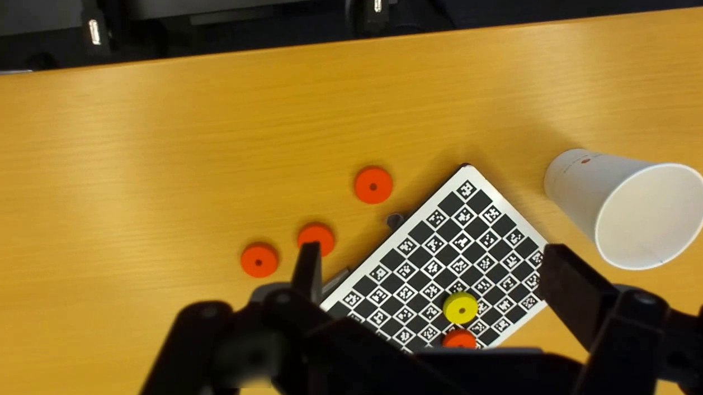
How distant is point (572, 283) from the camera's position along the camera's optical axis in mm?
136

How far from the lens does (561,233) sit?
43.4cm

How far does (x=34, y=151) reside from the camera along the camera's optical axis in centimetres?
37.4

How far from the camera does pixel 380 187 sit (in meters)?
0.392

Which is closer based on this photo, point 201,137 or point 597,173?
point 597,173

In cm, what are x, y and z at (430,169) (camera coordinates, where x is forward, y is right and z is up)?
(40.0, 7.7, 2.8)

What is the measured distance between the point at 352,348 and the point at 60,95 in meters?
0.390

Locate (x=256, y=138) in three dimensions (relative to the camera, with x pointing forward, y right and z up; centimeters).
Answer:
(38.1, -8.7, 5.4)

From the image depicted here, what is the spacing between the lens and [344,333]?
0.303 ft

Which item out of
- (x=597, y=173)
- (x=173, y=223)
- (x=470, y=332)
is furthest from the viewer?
(x=470, y=332)

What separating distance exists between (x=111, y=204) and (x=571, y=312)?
1.312 ft

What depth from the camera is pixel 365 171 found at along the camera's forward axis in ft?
1.269

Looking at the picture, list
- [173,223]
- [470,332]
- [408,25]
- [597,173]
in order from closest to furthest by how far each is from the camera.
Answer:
[597,173] < [408,25] < [173,223] < [470,332]

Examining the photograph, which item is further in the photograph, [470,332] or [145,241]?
[470,332]

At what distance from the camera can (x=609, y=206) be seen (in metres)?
0.360

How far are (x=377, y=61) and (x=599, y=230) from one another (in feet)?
0.787

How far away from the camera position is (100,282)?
42.2cm

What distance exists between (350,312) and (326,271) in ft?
0.164

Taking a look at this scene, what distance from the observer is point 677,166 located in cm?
29.0

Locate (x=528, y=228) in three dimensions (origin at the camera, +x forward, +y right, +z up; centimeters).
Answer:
(41.4, 17.9, -3.2)

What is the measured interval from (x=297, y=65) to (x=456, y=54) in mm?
141

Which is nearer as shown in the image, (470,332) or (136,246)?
(136,246)

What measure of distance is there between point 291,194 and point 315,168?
0.035 metres
